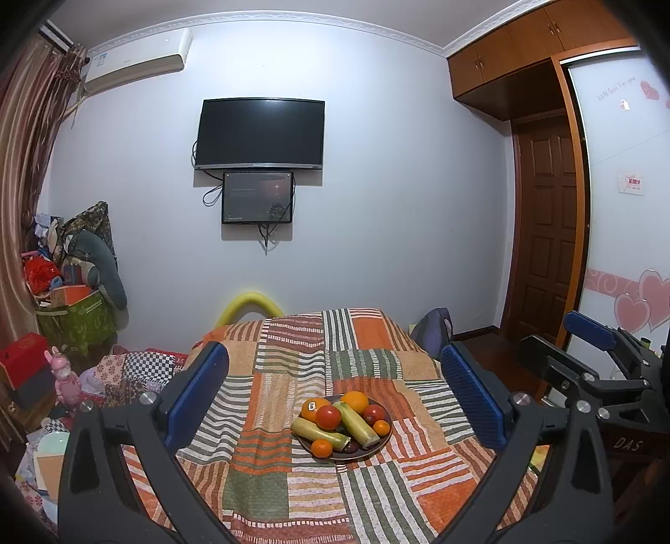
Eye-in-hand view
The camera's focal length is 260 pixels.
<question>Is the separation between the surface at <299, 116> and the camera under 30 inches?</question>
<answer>no</answer>
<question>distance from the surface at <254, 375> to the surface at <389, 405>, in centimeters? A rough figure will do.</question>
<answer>34 centimeters</answer>
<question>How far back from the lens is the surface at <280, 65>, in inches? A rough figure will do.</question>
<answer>48 inches</answer>
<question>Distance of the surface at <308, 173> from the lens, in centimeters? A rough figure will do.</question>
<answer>142 centimeters</answer>
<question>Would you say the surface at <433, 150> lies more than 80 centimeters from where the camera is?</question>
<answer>yes</answer>
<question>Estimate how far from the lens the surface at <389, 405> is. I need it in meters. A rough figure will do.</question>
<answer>0.52 meters</answer>
